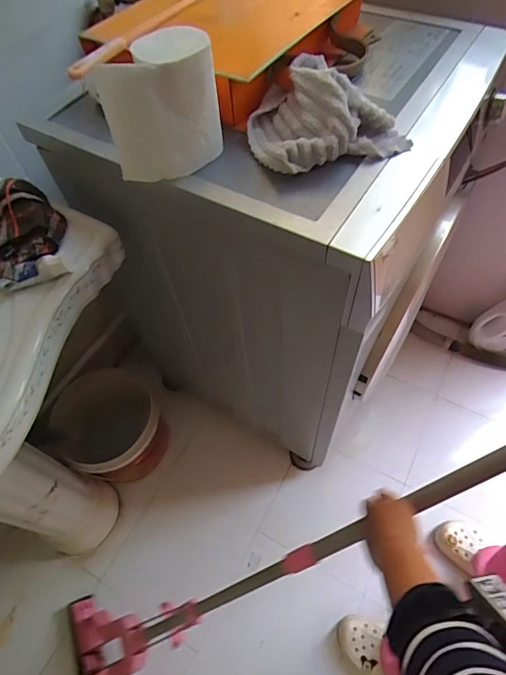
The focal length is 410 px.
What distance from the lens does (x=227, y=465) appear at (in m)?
1.226

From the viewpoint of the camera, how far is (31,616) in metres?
1.053

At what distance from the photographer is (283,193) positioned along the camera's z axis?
528 mm

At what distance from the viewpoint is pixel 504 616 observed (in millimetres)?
343

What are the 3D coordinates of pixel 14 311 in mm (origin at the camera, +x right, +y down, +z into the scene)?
(-319, -35, 555)

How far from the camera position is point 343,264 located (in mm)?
470

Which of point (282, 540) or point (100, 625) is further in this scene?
point (282, 540)

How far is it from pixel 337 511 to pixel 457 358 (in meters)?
0.641

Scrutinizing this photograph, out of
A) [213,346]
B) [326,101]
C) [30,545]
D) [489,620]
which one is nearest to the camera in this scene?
[489,620]

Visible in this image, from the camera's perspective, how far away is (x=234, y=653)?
38.13 inches

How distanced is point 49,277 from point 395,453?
1012mm

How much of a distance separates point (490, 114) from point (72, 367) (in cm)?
112.2

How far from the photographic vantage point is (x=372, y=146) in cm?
54.0

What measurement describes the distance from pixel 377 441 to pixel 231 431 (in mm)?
424

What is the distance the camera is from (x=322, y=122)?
1.720 ft

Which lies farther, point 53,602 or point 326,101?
point 53,602

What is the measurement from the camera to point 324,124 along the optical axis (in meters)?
0.521

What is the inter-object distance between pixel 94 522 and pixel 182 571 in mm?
264

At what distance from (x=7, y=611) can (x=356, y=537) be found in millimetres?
1008

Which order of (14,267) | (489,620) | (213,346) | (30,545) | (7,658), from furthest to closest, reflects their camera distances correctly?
1. (30,545)
2. (7,658)
3. (213,346)
4. (14,267)
5. (489,620)

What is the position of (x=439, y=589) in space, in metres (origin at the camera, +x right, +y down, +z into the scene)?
(0.162, 0.220, 0.362)

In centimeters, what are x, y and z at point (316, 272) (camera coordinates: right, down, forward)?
(8.1, -8.3, 52.6)

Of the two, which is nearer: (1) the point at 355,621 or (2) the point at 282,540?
(1) the point at 355,621
